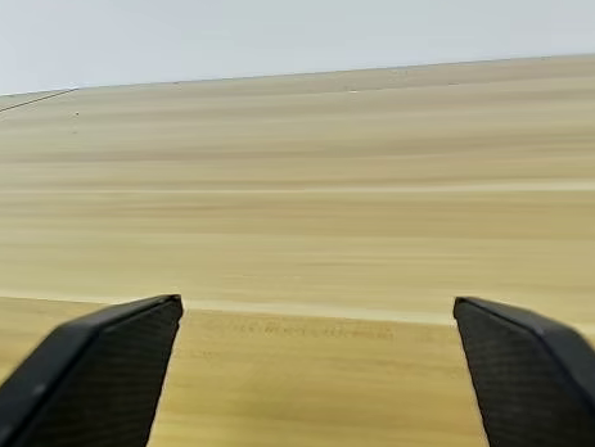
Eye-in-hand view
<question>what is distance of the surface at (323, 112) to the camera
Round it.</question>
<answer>About 41 cm.</answer>
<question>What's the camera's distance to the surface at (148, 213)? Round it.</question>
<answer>27 cm from the camera.</answer>
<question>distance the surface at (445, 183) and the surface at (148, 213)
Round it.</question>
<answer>Somewhere around 20 cm.</answer>
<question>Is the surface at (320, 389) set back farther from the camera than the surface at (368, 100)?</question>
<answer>no</answer>
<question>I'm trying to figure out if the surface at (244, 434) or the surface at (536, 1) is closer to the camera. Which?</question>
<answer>The surface at (244, 434) is closer to the camera.</answer>
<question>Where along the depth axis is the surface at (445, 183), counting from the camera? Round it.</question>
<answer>Maybe 26 cm.</answer>
